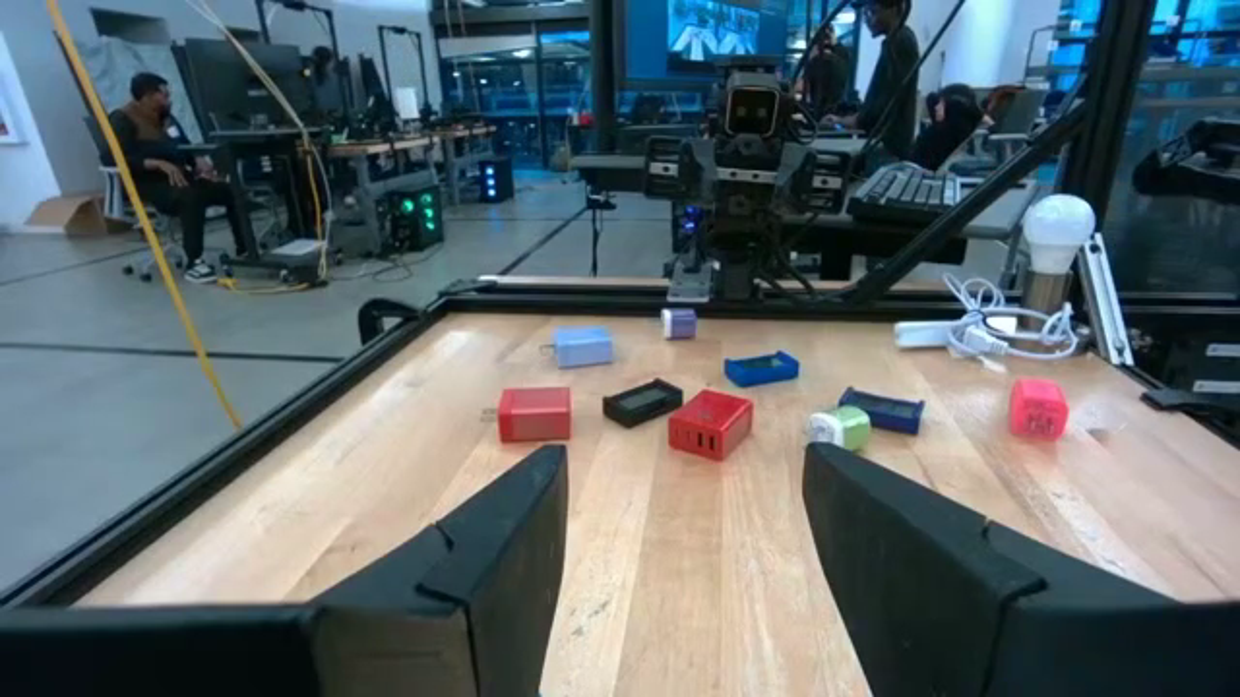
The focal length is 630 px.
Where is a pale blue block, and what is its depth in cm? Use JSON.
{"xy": [584, 341], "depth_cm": 63.1}
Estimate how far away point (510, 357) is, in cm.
66.5
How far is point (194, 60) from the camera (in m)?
3.596
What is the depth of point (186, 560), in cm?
37.1
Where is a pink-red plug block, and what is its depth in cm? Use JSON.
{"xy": [1039, 403], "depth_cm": 46.9}
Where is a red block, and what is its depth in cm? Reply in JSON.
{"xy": [712, 423], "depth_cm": 46.1}
